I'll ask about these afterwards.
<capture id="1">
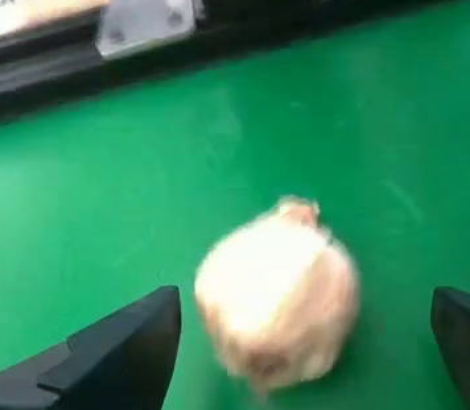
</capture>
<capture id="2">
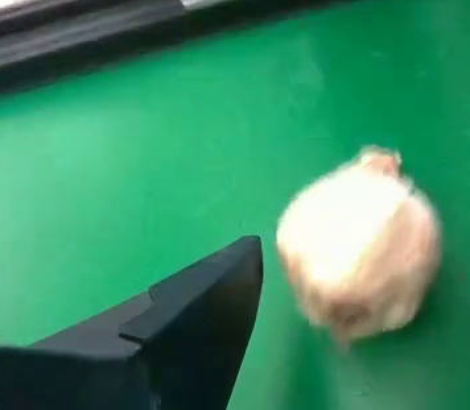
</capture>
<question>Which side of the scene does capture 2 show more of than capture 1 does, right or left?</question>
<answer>Left</answer>
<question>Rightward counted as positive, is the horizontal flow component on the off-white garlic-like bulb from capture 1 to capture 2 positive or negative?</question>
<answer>Positive</answer>
